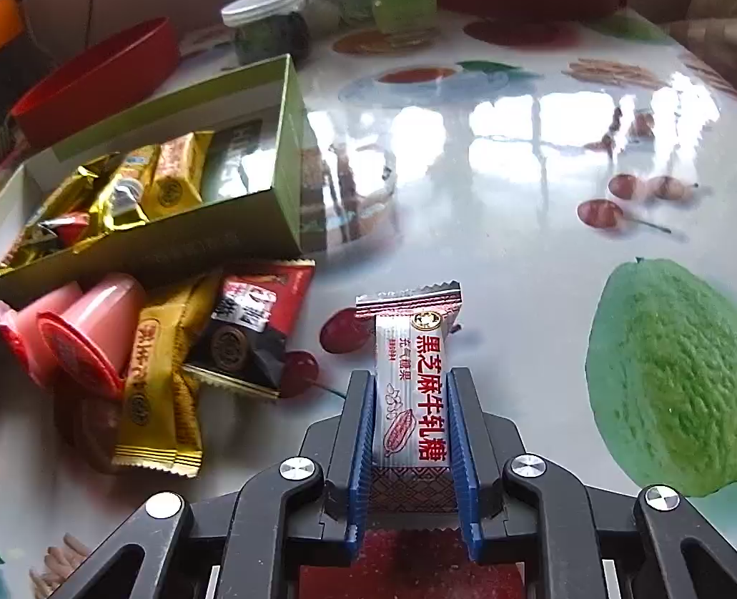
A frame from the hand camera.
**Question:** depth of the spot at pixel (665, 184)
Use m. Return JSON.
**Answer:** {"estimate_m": 0.167}

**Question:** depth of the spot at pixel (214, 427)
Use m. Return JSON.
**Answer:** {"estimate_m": 0.144}

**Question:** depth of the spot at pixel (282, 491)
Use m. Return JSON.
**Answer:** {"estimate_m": 0.077}

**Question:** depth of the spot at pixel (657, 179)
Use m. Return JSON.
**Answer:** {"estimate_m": 0.170}

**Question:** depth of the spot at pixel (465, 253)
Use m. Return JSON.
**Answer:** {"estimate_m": 0.168}

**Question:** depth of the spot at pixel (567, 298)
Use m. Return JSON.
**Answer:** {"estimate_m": 0.145}

